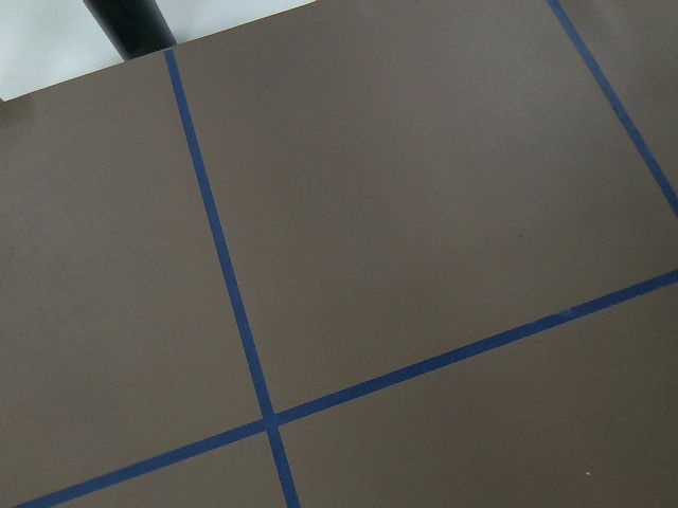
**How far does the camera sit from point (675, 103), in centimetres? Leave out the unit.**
47

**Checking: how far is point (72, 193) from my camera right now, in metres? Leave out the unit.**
0.48

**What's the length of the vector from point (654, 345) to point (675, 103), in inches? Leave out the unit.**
9

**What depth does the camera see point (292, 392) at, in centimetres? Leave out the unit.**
41

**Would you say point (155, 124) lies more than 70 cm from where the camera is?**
no

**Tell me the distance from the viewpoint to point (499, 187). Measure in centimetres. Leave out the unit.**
46

